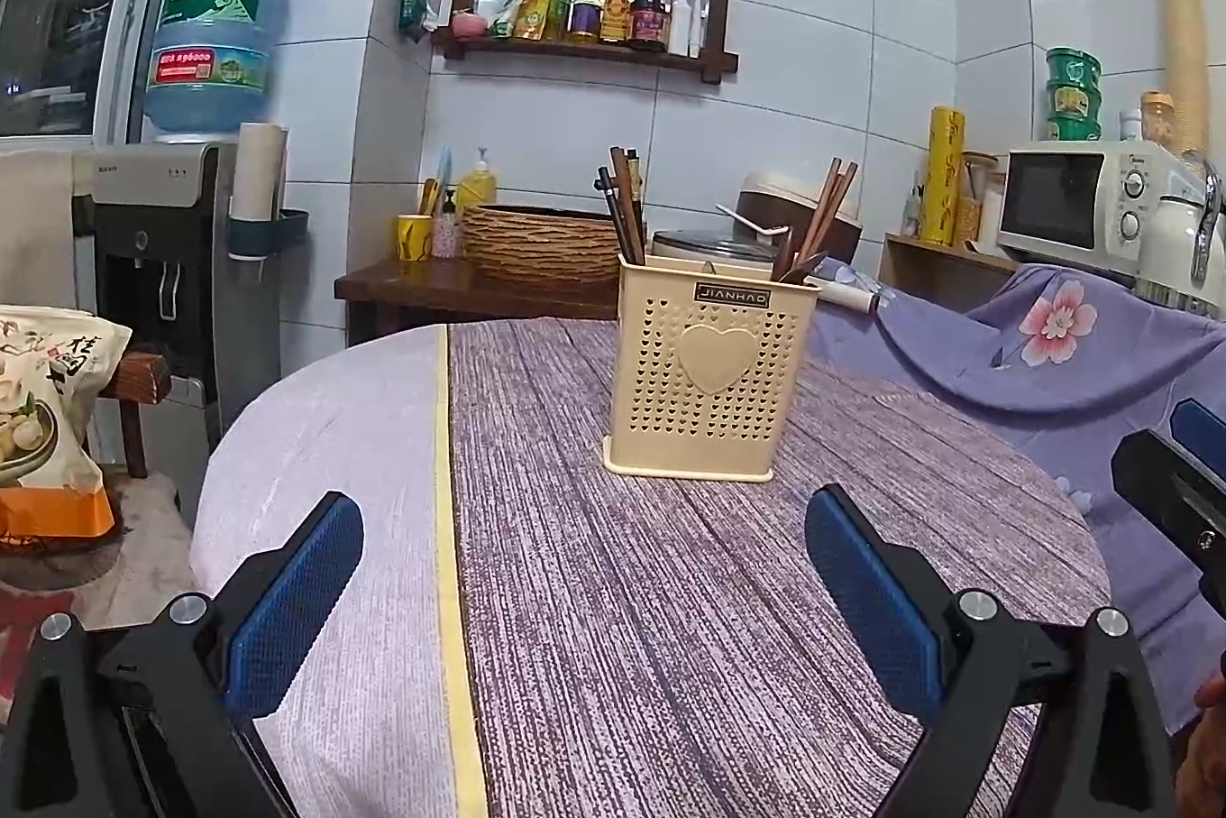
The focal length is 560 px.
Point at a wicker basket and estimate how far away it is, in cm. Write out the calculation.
Position in the image: (533, 245)
Edges: (537, 283), (542, 208)
Apparent size = sqrt((542 - 537)^2 + (283 - 208)^2) = 75 px
Real size ≈ 13.8 cm
Depth = focal length * real size / apparent size = 560 * 13.8 / 75 = 103.0 cm
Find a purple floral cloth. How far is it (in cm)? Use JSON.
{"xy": [1048, 392], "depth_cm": 62.0}
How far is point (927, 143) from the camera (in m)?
1.308
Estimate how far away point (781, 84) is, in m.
1.294
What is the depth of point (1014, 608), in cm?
23.7
